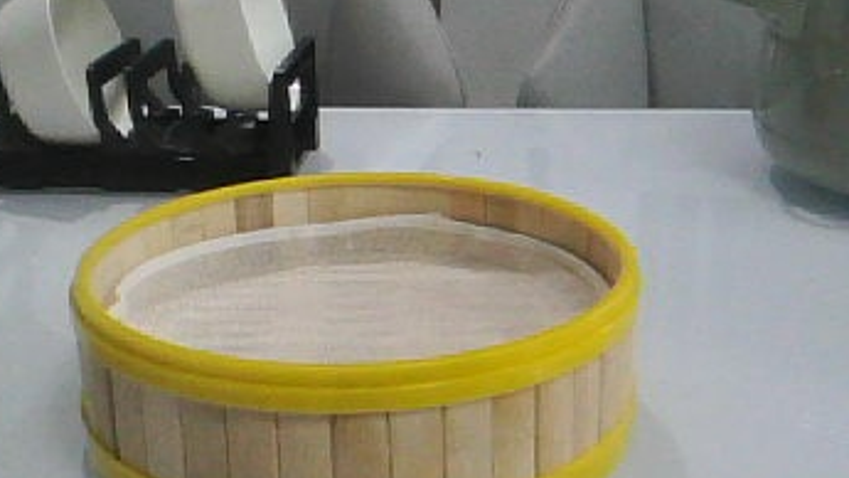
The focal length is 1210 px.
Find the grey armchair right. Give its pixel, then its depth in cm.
(648, 6), 108.3 cm
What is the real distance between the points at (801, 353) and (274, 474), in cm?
27.5
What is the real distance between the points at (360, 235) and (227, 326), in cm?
9.9
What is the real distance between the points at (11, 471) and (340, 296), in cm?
15.9
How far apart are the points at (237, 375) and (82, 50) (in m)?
0.525
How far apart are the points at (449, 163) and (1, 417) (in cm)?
42.7
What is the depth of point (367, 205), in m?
0.577
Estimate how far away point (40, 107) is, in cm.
74.1
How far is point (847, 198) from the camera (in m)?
0.708
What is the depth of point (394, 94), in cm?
100.0
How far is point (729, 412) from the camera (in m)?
0.501
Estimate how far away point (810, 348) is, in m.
0.559
